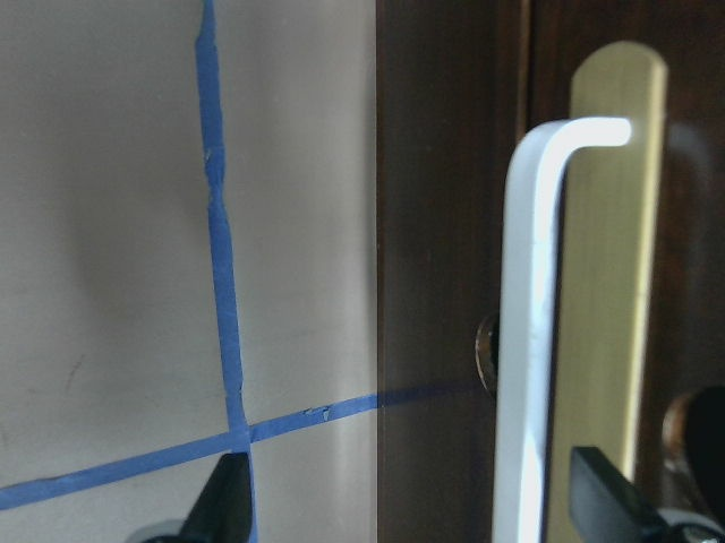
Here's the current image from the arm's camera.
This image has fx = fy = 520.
Q1. Quick check: how far is the spot at pixel 283,353 from the pale bar handle located at 532,339?
A1. 15.4 cm

Q2. quick q: the spot at pixel 329,24 farther from cam than the pale bar handle located at 532,339?
A2. yes

Q3. Of the spot at pixel 586,57 and the spot at pixel 315,259, which sits deeper in the scene?
A3. the spot at pixel 315,259

Q4. How far away from the viewer does the spot at pixel 296,456 sit?
A4. 29.0 cm

Q5. For this image, is the camera closer to the spot at pixel 283,353 or not, when compared with the spot at pixel 96,286?
A5. no

Q6. How far does the spot at pixel 377,480 lie from the point of view of this shot?
A6. 31.9 cm

Q7. How far does the spot at pixel 329,24 sit from the spot at pixel 96,286?
A7. 16.5 cm

Q8. how far between the spot at pixel 377,480 and the spot at pixel 296,456
A8. 5.9 cm

